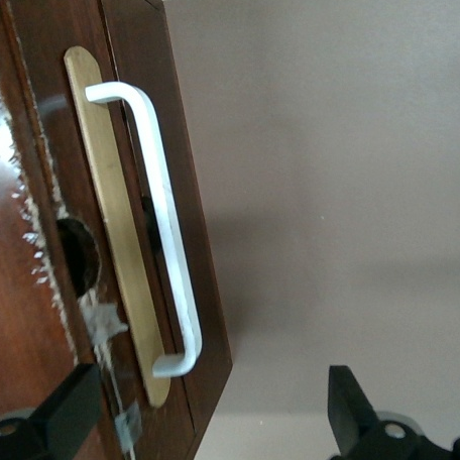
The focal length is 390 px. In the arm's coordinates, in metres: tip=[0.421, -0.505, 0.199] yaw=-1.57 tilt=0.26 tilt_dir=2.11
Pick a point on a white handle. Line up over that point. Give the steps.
White handle: at (170, 365)
Where the gripper would land: (277, 256)
Offset right in the image ≈ -0.041 m
Offset up in the image ≈ -0.024 m
Image right, in the arm's axes = (cos(yaw), sin(yaw)) = (cos(-1.57), sin(-1.57)) = (0.001, -1.000)
Image up, in the arm's axes = (-sin(yaw), cos(yaw)) = (1.000, 0.001)
Move = offset right · image right + offset up · image up = -0.041 · (0.001, -1.000) + (-0.024) · (1.000, 0.001) = (-0.024, 0.041) m
Target = tip + move = (0.421, -0.505) + (-0.024, 0.041) = (0.397, -0.464) m
Distance to move = √((-0.024)² + 0.041²) = 0.048 m
Already lined up (within 0.02 m)? 0.048 ≥ 0.02, so no
